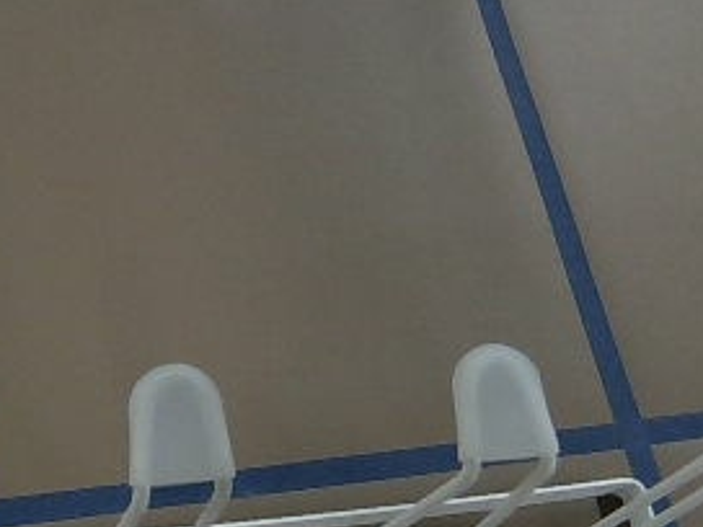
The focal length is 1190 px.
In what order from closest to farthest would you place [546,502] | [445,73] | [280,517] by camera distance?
[280,517] < [546,502] < [445,73]

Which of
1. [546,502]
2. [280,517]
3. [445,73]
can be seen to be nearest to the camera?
[280,517]

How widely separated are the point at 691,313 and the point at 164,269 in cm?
19.9

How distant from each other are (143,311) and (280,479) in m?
0.078

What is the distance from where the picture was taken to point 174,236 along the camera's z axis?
438mm

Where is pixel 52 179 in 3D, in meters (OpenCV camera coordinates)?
(-0.110, -0.032, 0.438)

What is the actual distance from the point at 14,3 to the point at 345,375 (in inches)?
7.87

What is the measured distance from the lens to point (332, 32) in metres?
0.499

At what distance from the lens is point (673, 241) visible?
485mm

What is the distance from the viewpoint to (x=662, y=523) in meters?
0.402

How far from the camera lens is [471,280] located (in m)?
0.456

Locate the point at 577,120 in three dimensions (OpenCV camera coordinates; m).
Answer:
(0.089, -0.057, 0.504)

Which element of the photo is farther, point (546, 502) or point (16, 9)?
point (16, 9)

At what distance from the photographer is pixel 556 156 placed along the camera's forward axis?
1.617 ft

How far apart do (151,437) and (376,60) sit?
297mm

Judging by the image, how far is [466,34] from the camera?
51.3cm

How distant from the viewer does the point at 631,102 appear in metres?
0.515

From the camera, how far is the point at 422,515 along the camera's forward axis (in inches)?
15.58

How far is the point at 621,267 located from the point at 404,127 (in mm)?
99

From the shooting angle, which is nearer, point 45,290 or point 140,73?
point 45,290

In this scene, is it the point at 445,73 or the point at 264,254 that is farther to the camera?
the point at 445,73

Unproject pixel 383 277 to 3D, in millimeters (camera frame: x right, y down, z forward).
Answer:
(12, 5, 449)
